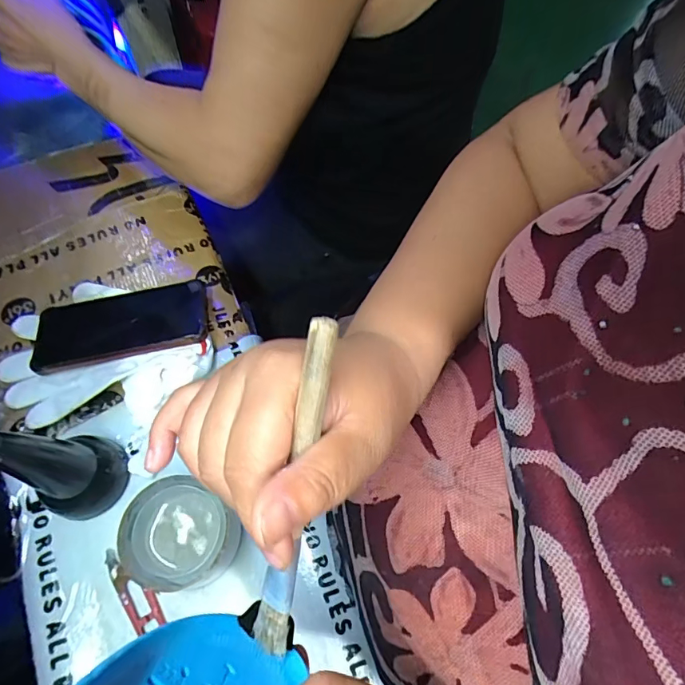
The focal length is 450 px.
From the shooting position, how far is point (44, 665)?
1.118 feet

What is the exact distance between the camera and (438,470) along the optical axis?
0.252 m

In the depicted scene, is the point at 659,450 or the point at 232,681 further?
the point at 232,681

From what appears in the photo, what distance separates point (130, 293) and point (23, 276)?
134 mm

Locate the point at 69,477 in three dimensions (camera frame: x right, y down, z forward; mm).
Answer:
(-213, 105, 351)

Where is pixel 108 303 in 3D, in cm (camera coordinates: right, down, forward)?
(-25.0, -4.1, 48.1)

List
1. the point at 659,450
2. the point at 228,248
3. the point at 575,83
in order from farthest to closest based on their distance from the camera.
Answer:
the point at 228,248
the point at 575,83
the point at 659,450

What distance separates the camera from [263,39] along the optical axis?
17.14 inches

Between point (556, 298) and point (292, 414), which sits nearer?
point (292, 414)

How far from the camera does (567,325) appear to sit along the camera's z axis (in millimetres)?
183

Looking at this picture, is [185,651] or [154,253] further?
[154,253]

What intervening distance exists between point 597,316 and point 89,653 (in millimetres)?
420

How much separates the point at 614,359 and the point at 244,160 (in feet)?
1.274

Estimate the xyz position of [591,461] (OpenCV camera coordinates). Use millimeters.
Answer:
(89, 43, 162)

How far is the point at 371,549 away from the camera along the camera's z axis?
277 mm

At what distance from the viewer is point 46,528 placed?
38.5cm

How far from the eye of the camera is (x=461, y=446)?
248mm

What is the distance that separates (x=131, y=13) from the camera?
3.405ft

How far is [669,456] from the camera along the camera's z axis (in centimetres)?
14.4

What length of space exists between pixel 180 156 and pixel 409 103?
0.991 feet

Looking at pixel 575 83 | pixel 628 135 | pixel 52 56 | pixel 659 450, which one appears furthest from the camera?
pixel 52 56

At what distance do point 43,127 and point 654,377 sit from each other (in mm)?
772

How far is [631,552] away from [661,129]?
0.187 meters
